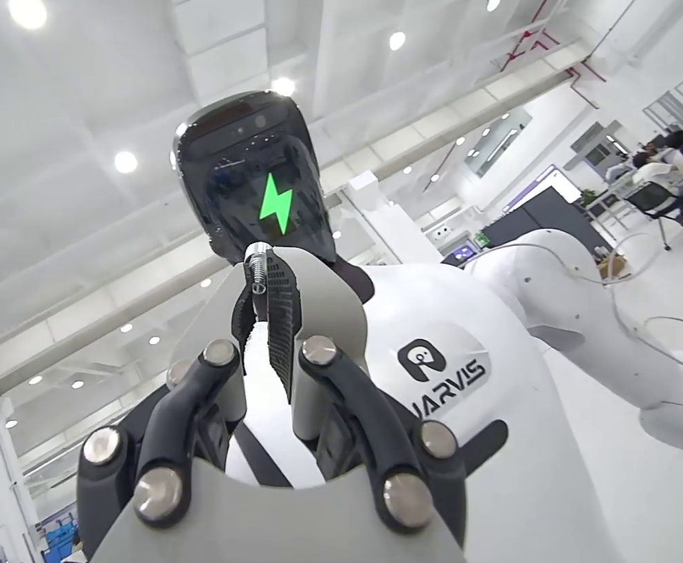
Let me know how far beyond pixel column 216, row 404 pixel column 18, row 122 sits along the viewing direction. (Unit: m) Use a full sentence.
Along the optical axis, pixel column 18, row 122 is offset behind pixel column 216, row 404 by 2.40 m.
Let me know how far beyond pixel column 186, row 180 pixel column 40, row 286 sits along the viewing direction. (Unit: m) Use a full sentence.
Along the optical axis, pixel column 40, row 286 is offset behind pixel column 186, row 180 by 3.51 m.
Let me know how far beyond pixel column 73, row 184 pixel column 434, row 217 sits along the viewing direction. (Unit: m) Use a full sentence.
Along the optical axis, pixel column 434, row 217 is offset behind pixel column 73, row 184 by 4.05 m.
